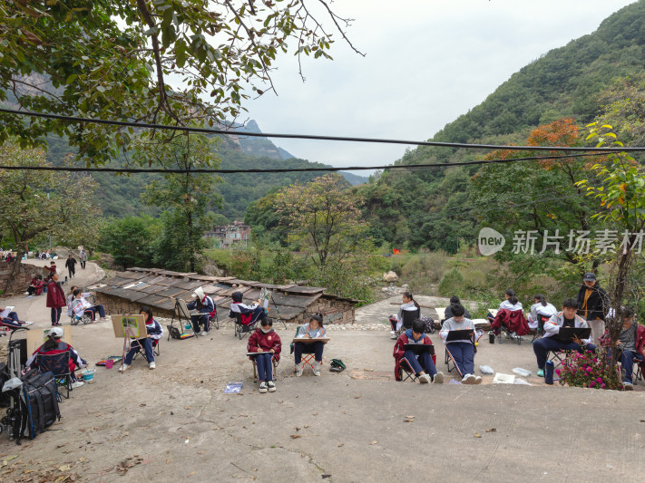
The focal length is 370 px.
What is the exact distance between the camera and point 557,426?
4.12 m

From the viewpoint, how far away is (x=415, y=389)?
218 inches

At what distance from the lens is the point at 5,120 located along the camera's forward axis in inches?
215

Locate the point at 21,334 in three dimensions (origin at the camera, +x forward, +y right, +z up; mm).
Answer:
(10880, -8937, -2773)

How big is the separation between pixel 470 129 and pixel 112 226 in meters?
40.0

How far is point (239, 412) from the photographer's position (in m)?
5.07

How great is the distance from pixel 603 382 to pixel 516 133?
108ft

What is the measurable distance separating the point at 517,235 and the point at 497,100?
1289 inches

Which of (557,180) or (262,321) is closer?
(262,321)

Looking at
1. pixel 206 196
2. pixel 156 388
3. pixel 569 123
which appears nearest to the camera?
pixel 156 388

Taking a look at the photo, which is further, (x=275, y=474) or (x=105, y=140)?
(x=105, y=140)

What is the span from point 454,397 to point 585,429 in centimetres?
152

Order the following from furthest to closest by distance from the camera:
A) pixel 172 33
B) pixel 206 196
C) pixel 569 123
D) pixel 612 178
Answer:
pixel 206 196, pixel 569 123, pixel 612 178, pixel 172 33

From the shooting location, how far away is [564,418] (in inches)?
169

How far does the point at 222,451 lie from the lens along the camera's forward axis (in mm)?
3973

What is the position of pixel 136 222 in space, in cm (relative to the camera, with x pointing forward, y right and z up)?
(3060, -1544, 158)

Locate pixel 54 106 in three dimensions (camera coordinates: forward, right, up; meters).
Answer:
(5.71, -4.16, 2.10)

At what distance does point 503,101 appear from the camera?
1690 inches

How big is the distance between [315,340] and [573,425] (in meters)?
3.68

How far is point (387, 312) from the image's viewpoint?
1890 centimetres

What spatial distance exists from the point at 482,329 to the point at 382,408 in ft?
20.7

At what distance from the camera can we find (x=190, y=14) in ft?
12.8

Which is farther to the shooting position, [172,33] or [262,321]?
[262,321]
